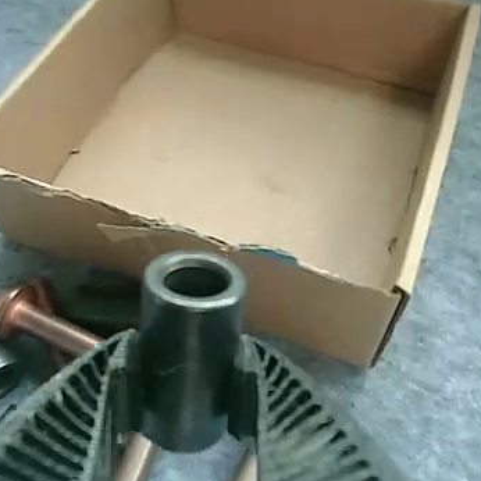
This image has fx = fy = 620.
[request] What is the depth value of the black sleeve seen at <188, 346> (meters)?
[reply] 0.107 m.
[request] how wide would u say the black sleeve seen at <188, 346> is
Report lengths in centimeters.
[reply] 1.9 cm.
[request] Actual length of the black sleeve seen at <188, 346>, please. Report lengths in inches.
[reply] 1.5 in.
